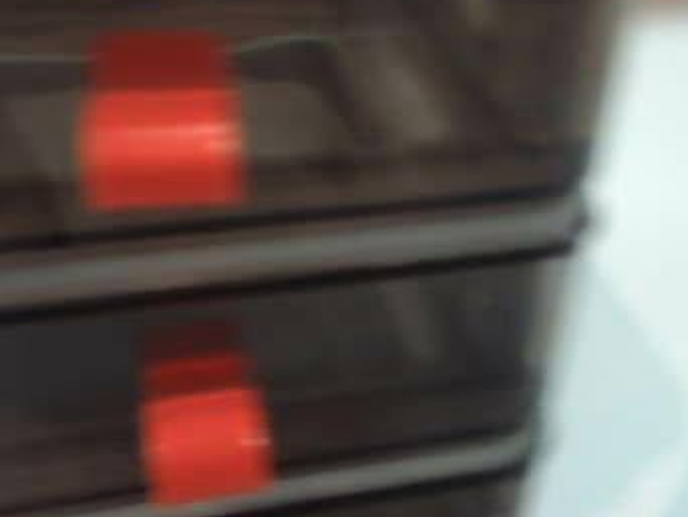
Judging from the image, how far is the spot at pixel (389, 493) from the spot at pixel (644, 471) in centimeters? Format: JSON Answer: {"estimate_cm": 9.5}
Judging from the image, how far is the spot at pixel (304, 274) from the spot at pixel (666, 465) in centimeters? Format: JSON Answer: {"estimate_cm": 14.2}
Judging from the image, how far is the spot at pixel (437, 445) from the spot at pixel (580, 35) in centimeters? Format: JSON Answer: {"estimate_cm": 7.7}
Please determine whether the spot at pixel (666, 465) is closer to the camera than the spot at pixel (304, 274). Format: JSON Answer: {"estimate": false}
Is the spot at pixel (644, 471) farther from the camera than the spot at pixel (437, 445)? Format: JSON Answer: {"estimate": true}
